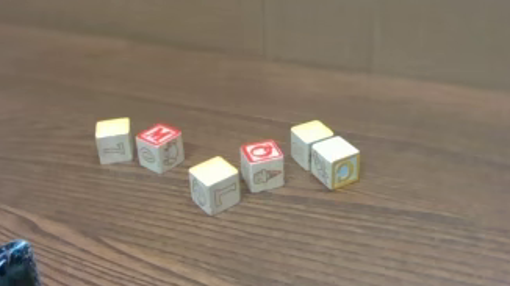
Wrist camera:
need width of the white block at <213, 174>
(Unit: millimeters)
Maybe 40 millimeters.
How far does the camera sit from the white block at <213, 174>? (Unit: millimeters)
That's 402 millimeters.
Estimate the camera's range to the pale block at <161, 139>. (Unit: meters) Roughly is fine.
Estimated at 0.45 meters.
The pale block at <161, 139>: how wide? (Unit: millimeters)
Close to 39 millimeters.
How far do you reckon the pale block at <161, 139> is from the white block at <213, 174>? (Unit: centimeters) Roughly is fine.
Just about 7 centimeters.
